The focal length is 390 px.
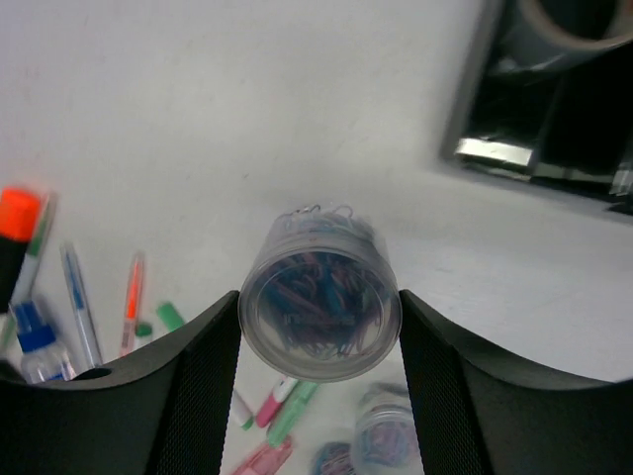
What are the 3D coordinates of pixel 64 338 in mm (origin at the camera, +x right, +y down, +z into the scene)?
(-215, 79, 319)

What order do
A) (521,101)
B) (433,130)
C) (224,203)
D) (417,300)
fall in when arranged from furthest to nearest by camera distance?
(224,203) → (433,130) → (521,101) → (417,300)

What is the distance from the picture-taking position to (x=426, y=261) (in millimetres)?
281

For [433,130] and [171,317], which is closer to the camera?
[433,130]

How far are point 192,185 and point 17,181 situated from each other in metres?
0.14

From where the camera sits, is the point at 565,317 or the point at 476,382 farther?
the point at 565,317

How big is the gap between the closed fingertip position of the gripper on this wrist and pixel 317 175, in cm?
14.2

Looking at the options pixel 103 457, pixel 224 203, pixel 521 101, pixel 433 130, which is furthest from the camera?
pixel 224 203

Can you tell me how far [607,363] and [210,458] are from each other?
0.30 metres

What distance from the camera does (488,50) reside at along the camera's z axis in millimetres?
207

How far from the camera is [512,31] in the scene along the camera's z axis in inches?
8.35

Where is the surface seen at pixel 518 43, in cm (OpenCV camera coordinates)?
(10.9, -11.3, 21.6)

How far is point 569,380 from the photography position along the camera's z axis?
0.213 ft

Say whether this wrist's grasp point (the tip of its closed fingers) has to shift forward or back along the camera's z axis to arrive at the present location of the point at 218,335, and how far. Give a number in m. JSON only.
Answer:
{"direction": "back", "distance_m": 0.037}

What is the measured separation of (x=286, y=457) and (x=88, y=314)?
0.20 meters

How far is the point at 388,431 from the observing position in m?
0.26

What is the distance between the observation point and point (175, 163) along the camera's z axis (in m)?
0.28

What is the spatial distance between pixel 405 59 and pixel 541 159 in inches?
4.23

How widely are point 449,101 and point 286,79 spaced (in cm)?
11.1

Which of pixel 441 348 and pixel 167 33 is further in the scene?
pixel 167 33

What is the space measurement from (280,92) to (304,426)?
0.848 ft

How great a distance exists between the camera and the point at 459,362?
83 millimetres

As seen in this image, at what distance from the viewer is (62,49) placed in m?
0.27

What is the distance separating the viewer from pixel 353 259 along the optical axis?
137 millimetres

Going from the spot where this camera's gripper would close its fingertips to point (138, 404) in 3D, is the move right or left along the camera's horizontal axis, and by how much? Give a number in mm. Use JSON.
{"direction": "left", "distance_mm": 30}

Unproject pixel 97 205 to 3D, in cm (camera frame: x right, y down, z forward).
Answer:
(-17.3, -2.9, 29.4)

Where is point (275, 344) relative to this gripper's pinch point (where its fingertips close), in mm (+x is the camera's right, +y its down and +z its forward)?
(-18, 21, 2)
